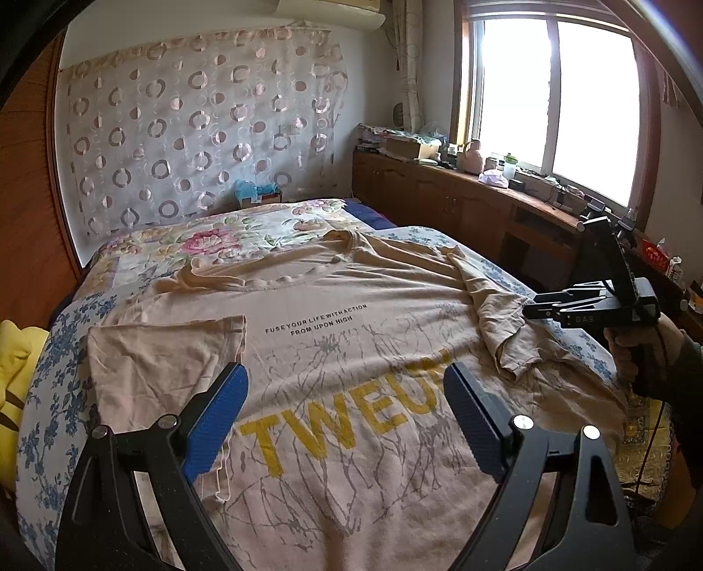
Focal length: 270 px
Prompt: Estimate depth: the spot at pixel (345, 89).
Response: 171 cm.

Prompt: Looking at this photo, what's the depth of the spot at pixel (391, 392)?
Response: 20 cm.

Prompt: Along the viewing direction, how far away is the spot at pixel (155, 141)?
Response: 129 cm.

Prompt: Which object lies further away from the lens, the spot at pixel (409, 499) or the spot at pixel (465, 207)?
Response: The spot at pixel (465, 207).

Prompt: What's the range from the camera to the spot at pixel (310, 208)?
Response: 136 cm.

